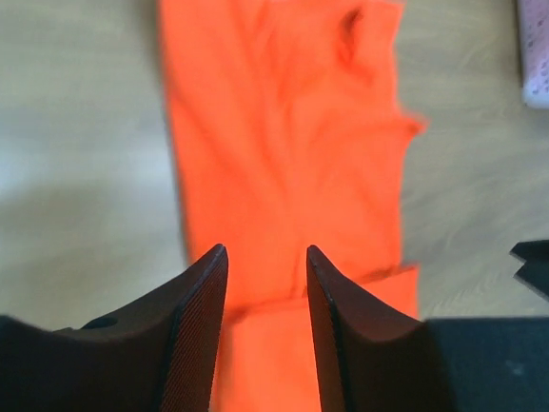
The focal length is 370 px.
point x=49, y=296/point x=356, y=12 farther from lens ... Point x=356, y=12
distance from camera to point x=233, y=140 ... 25.8 cm
point x=167, y=250 range from camera ... 23.6 cm
measured depth of point x=350, y=139 ... 31.8 cm
point x=326, y=83 or point x=53, y=10 in front ... Point x=53, y=10
